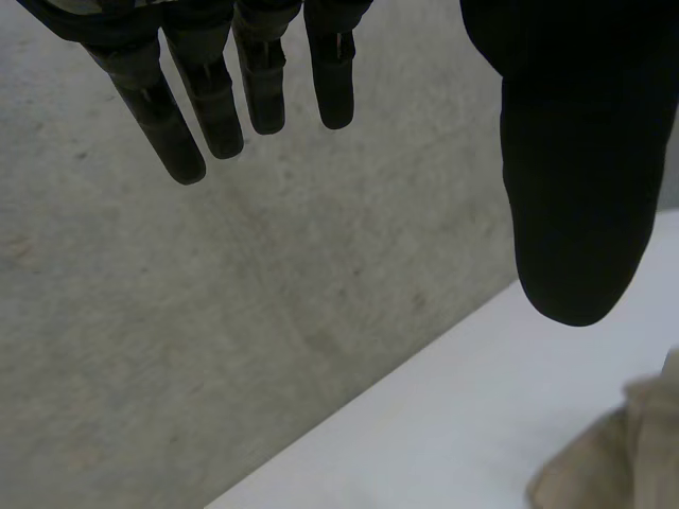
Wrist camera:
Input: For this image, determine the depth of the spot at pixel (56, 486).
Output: 501 millimeters
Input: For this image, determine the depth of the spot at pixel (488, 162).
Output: 792 millimeters
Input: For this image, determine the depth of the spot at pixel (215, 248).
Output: 597 millimeters
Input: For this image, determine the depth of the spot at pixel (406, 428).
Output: 484 millimeters
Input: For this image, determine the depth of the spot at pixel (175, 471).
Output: 549 millimeters
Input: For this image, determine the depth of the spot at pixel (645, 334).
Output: 422 millimeters
